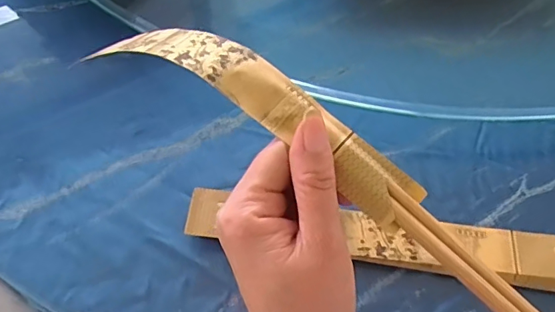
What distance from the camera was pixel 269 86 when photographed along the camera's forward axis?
0.23 meters

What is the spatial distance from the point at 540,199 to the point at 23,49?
43.3 centimetres

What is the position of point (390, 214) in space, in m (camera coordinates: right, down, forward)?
(0.051, 0.026, 0.220)

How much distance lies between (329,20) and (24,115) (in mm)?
267

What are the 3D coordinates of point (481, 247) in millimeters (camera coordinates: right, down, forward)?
(137, 61, 324)

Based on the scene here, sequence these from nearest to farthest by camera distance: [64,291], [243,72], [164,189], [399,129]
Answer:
[243,72] < [64,291] < [164,189] < [399,129]

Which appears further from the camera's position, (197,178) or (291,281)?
(197,178)

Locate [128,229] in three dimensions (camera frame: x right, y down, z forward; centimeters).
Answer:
(-10.5, 5.2, 34.0)

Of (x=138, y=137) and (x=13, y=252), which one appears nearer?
(x=13, y=252)

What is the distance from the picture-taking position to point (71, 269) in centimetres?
32.2

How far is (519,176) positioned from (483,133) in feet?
0.14

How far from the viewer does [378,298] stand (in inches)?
12.72

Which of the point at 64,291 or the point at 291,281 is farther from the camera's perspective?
the point at 64,291

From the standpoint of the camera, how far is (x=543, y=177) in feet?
1.22

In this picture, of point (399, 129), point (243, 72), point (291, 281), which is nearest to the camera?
point (291, 281)

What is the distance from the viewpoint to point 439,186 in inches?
14.35

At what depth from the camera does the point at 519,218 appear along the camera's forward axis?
0.36m

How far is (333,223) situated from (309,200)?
0.01m

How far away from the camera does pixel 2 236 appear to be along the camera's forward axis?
13.09 inches

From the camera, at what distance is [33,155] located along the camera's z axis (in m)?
0.36

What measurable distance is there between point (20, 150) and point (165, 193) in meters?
0.12

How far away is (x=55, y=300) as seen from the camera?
12.32 inches

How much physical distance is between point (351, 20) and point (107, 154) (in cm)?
24.1
